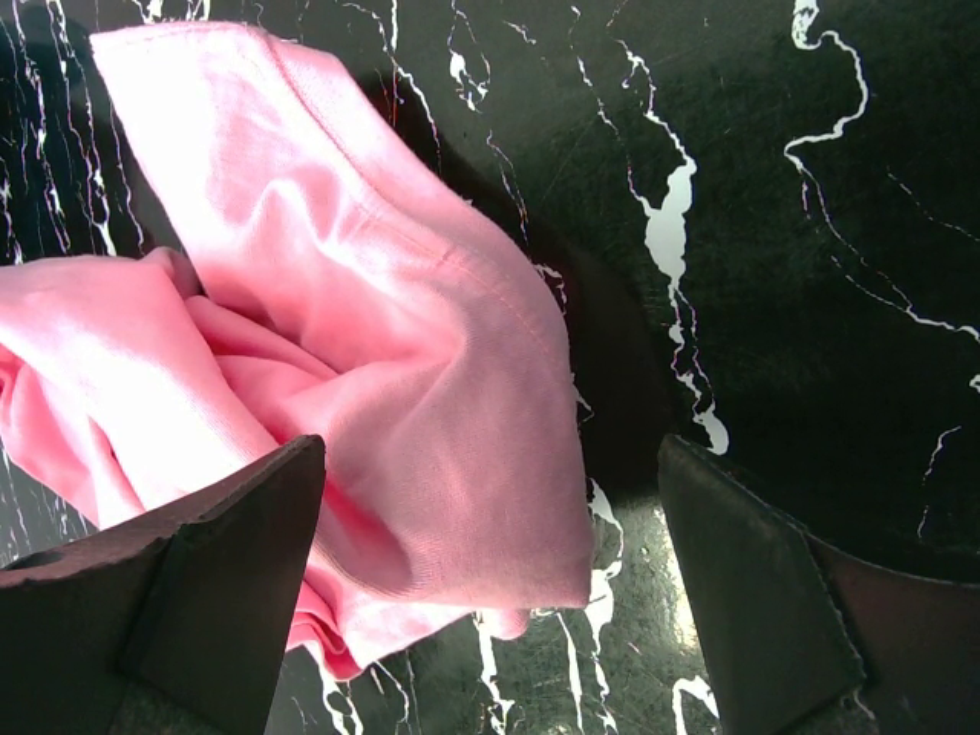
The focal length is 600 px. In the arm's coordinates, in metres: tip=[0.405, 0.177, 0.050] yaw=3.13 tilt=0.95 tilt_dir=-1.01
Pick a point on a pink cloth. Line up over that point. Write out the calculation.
Pink cloth: pixel (372, 320)
Where the gripper would land: (494, 450)
Offset right in the picture ~ -0.049 m
Offset up in the picture ~ 0.031 m
Picture right, in the arm's axes = (cos(yaw), sin(yaw)) = (cos(3.13), sin(3.13)) = (-1.000, 0.012)
Picture up, in the arm's axes = (-sin(yaw), cos(yaw)) = (-0.012, -1.000)
Move = offset right * picture right + offset up * picture up = -0.049 * (-1.000, 0.012) + 0.031 * (-0.012, -1.000) = (0.049, -0.032) m
Goal = tip + move = (0.405, 0.177) + (0.049, -0.032) = (0.454, 0.145) m
Distance to move = sqrt(0.049**2 + (-0.032)**2) = 0.059 m
Already lined up (within 0.02 m)? 0.059 >= 0.02, so no
